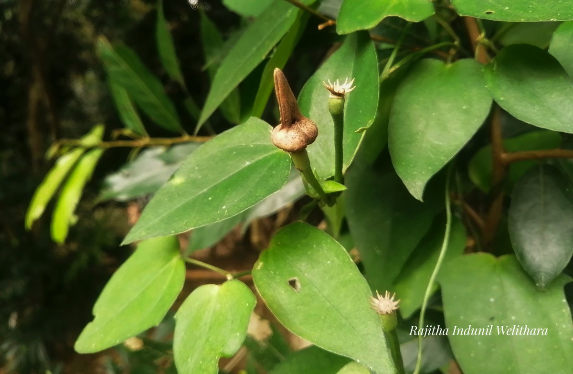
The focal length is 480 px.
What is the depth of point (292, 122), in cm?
13.3
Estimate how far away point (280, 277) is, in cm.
15.3
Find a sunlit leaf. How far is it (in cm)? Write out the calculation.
Pixel: (216, 182)
Opposite edges: (123, 242), (275, 147)
Span in the image = √((275 - 123)² + (242 - 147)²) = 179 px
Actual span ≈ 5.7 cm
Distance = focal length · actual span / span in the image = 480 · 5.7 / 179 = 15.3 cm
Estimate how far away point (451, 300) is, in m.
0.164
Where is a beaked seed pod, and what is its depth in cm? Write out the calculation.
Pixel: (291, 120)
Opposite edges: (277, 68), (299, 151)
Span in the image = √((299 - 277)² + (151 - 68)²) = 86 px
Actual span ≈ 2.4 cm
Distance = focal length · actual span / span in the image = 480 · 2.4 / 86 = 13.4 cm
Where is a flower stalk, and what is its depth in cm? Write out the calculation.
Pixel: (337, 122)
Opposite edges: (337, 80), (337, 182)
Span in the image = 182 - 80 = 102 px
Actual span ≈ 2.8 cm
Distance = focal length · actual span / span in the image = 480 · 2.8 / 102 = 13.2 cm
